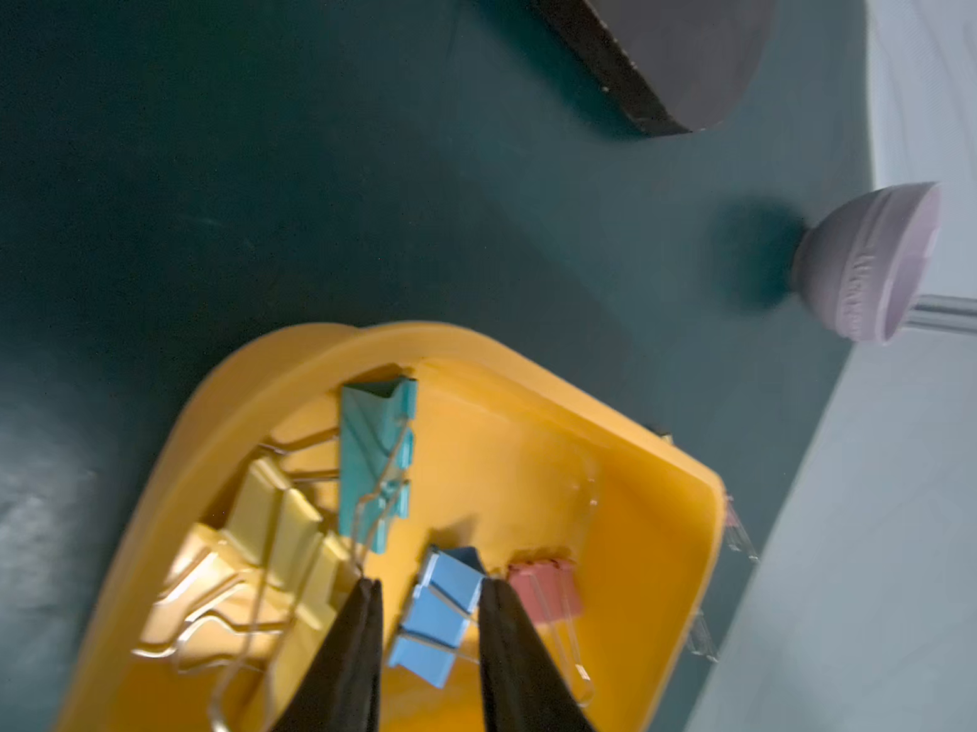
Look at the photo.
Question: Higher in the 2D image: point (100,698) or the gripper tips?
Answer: the gripper tips

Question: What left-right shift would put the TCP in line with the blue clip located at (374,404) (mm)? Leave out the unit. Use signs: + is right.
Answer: -19

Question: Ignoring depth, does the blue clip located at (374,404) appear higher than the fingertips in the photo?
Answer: yes

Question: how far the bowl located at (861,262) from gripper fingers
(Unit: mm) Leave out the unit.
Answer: 374

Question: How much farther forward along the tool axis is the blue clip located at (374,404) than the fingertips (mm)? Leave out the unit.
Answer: 52

